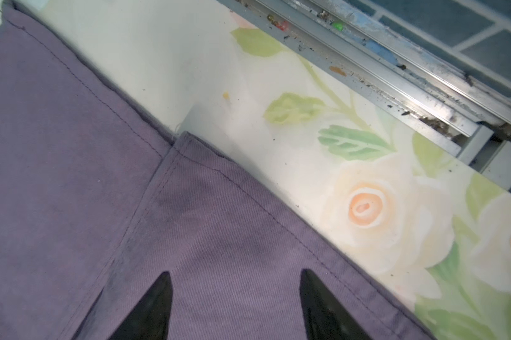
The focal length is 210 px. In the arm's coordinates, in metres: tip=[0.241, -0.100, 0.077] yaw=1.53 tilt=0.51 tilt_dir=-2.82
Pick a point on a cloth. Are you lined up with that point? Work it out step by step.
Cloth: pixel (72, 204)
Spot straight below the gripper: (248, 228)
Offset right in the image ≈ -0.155 m
Offset up in the image ≈ 0.012 m
Image right, in the arm's axes = (cos(yaw), sin(yaw)) = (cos(1.53), sin(1.53)) = (0.041, 0.999)
Image up, in the arm's axes = (-sin(yaw), cos(yaw)) = (-0.999, 0.041)
Move = offset right × image right + offset up × image up = -0.155 × (0.041, 0.999) + 0.012 × (-0.999, 0.041) = (-0.018, -0.154) m
New position = tip + move = (0.241, -0.100) + (-0.018, -0.154) = (0.223, -0.254) m
Length of the move = √((-0.018)² + (-0.154)²) = 0.155 m
Lined up (within 0.02 m)? 0.155 ≥ 0.02, so no
